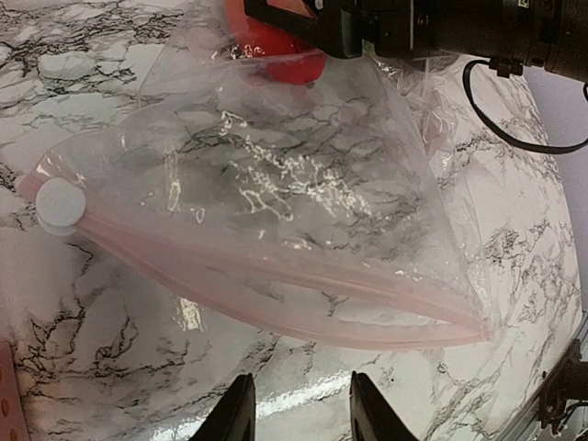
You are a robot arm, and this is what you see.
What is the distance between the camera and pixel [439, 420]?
approximately 20.3 centimetres
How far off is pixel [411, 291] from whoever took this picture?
approximately 20.9 centimetres
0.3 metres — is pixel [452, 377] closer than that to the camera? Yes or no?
yes
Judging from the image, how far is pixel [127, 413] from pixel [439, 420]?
approximately 22.7 centimetres
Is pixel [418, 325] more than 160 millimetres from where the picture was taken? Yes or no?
yes
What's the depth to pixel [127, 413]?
approximately 11.8 centimetres
